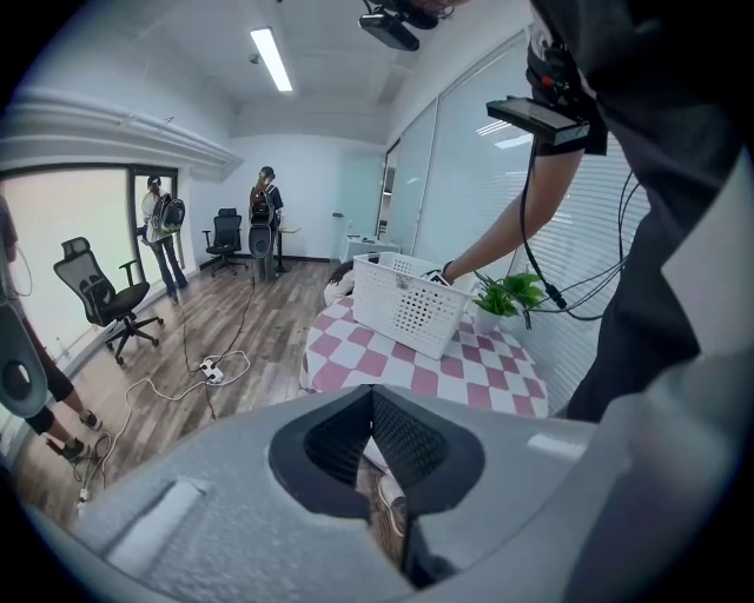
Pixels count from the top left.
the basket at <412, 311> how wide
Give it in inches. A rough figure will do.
12 in.
